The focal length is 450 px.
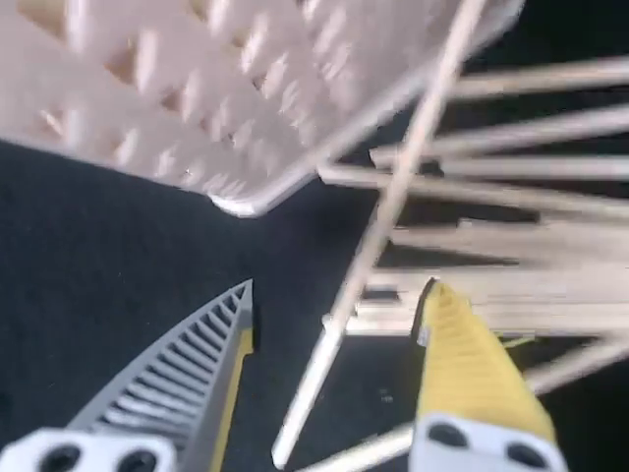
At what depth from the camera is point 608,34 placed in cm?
16.6

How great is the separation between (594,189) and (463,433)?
0.417 ft

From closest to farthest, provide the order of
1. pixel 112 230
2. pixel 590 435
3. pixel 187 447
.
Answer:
pixel 187 447 → pixel 590 435 → pixel 112 230

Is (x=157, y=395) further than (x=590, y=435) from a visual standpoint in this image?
No

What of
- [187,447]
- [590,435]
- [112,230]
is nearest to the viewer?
[187,447]

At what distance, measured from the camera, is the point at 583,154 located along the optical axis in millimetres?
164

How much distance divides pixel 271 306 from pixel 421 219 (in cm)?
6.8

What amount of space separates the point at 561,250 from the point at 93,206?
19.2cm

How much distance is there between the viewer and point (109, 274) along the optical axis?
7.75 inches

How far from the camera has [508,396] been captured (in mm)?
84

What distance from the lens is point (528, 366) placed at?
16.1 centimetres

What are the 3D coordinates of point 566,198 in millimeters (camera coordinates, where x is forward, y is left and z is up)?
(164, -96, 11)

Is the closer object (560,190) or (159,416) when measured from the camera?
(159,416)

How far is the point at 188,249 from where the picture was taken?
0.625 feet

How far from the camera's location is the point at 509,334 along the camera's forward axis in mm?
163

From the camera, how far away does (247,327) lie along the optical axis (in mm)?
116

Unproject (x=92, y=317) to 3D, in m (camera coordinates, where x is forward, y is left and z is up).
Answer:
(0.196, 0.092, -0.038)

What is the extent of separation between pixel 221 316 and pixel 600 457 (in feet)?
0.465

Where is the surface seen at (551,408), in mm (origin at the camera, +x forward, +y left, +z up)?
(158, -88, -63)

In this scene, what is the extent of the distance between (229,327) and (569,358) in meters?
0.124

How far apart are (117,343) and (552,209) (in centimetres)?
18.2

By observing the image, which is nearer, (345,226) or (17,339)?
(345,226)

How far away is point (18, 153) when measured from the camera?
0.213 meters
